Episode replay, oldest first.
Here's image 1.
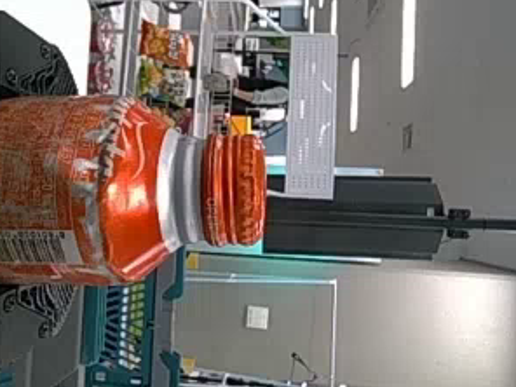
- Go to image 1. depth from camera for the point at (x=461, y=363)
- Looks like 2.24 meters.
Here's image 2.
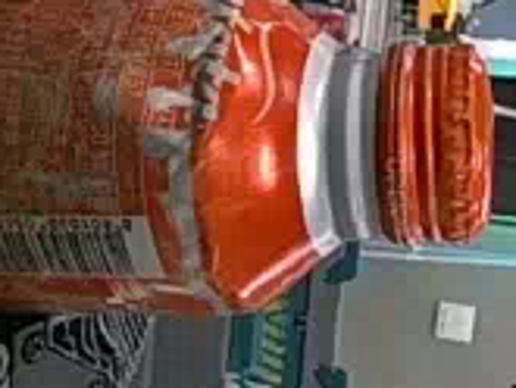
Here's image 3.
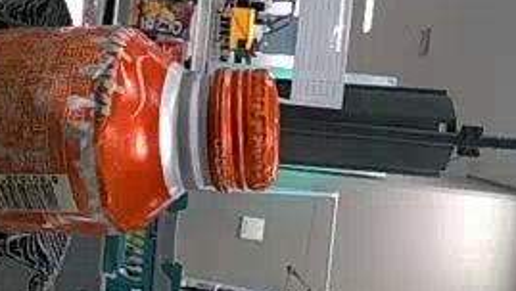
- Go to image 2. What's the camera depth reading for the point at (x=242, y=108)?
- It's about 0.12 meters away.
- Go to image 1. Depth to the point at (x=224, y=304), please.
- Approximately 2.28 meters.
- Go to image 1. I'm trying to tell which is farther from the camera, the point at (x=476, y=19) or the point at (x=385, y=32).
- It's the point at (x=385, y=32).
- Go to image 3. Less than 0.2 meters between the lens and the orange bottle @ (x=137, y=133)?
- yes
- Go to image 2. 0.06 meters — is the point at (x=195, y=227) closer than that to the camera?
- no
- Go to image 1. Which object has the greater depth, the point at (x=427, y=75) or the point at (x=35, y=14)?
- The point at (x=427, y=75) is more distant.
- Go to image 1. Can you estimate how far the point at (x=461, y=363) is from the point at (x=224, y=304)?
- approx 1.37 meters
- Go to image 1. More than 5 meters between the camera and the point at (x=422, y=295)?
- no
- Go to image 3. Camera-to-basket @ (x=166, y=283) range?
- Depth: 0.60 meters.
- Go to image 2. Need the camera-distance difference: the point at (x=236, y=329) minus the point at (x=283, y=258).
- 0.18 meters behind.
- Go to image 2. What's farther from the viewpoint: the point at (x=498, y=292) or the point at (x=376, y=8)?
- The point at (x=498, y=292), I'd say.
